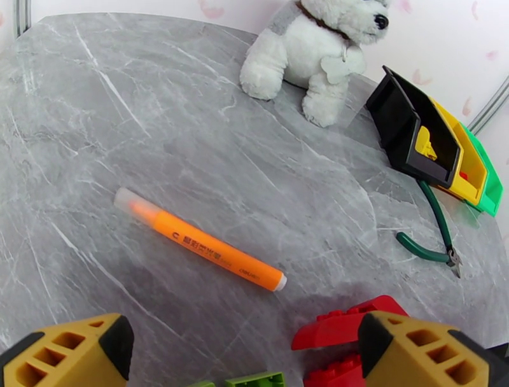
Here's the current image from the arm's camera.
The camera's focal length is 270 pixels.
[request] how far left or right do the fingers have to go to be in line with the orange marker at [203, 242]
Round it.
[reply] Maybe 0.03 m to the left.
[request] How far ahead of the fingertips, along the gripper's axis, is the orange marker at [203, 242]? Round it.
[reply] Roughly 0.08 m.
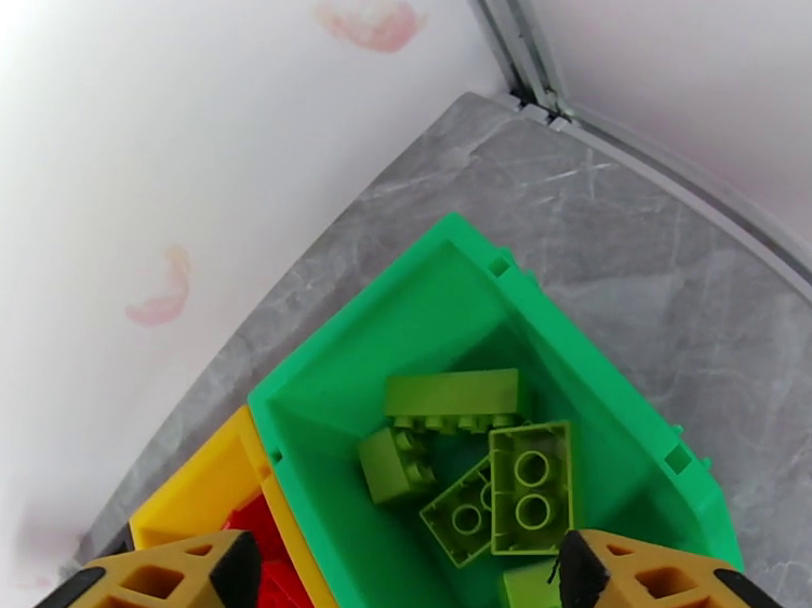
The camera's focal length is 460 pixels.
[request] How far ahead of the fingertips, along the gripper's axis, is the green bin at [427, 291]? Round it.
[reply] Roughly 0.12 m.
